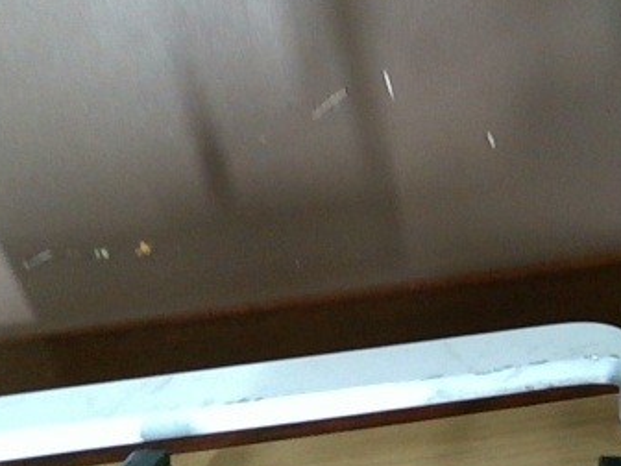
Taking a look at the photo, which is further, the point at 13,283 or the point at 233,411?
the point at 13,283

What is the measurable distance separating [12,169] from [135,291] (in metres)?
0.071

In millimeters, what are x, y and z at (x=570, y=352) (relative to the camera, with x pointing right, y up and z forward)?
(67, -31, 179)

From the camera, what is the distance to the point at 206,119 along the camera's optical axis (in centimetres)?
28.6

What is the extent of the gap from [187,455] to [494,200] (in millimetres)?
156

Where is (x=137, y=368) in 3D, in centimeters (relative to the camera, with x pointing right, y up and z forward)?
(-6.8, -5.4, 30.5)

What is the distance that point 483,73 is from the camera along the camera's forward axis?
267 mm

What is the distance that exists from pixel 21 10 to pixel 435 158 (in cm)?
16.1

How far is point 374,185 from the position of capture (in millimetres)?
296

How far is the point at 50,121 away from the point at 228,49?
75 mm

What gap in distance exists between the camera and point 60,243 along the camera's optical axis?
0.320m

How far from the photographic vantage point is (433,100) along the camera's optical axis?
10.81 inches

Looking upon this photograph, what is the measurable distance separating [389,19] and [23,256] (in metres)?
0.183

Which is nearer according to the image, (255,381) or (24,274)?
(255,381)

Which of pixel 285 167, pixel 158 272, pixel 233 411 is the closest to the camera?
pixel 233 411

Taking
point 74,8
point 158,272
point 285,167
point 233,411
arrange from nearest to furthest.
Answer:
point 233,411, point 74,8, point 285,167, point 158,272

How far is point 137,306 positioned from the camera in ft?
1.097

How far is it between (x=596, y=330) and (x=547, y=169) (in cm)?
11.6

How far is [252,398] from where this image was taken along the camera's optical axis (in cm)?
18.3

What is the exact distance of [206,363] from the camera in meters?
0.299

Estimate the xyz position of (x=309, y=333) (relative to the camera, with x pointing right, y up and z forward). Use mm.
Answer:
(1, -41, 301)

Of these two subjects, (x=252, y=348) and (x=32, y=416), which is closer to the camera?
(x=32, y=416)

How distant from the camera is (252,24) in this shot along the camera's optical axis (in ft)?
0.869
